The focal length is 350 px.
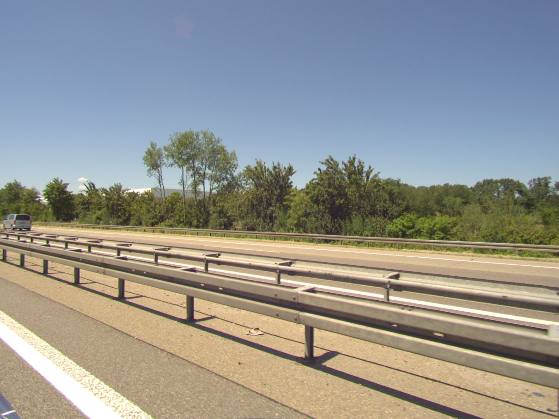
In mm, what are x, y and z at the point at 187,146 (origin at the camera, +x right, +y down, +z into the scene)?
(-10433, -6871, 38716)

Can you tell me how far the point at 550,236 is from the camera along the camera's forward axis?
20332mm

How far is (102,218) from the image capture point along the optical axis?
5129 centimetres

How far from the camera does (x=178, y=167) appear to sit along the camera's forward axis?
38.2 m

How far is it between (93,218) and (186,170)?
985 inches

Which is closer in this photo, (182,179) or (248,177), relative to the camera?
(248,177)

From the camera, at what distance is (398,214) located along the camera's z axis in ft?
83.0

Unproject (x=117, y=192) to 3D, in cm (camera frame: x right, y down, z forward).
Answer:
(-2405, -241, 5025)

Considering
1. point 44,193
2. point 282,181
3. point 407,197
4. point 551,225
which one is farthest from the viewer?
point 44,193

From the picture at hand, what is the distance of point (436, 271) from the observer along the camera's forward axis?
37.9 ft

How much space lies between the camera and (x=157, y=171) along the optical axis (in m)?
43.2

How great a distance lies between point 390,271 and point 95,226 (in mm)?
47609

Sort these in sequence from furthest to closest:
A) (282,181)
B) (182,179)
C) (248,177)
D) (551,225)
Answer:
1. (182,179)
2. (248,177)
3. (282,181)
4. (551,225)

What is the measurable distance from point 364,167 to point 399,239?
7.27 m

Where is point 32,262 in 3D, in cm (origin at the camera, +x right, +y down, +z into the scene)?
(-776, 163, 1047)

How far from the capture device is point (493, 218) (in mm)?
22346

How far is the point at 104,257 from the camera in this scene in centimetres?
1278

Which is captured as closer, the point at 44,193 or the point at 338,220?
the point at 338,220

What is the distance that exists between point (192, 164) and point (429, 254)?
28700 millimetres

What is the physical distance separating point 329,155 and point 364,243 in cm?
841

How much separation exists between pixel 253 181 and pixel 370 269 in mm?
22756

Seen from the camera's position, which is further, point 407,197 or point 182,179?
point 182,179

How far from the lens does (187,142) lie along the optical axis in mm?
38675
